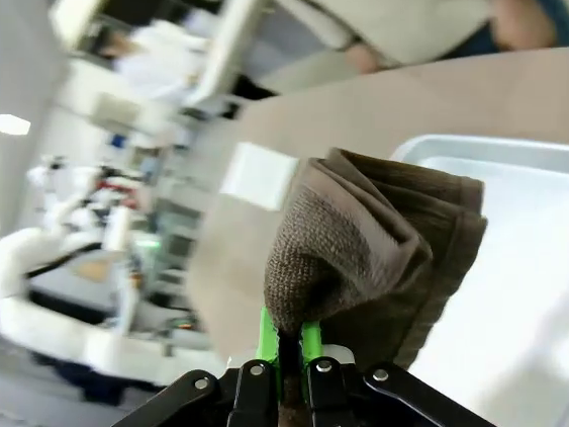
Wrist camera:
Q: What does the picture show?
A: A gripper with green fingertips holds a dark brown cloth over a table beside a white tray, with a blurry room and white robot arms in the background.
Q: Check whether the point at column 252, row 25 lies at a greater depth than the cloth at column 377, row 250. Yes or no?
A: Yes
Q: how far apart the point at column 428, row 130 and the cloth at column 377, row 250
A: 0.364 m
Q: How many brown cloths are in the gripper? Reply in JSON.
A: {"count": 1}
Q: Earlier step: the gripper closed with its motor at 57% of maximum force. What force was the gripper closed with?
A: 57% of maximum
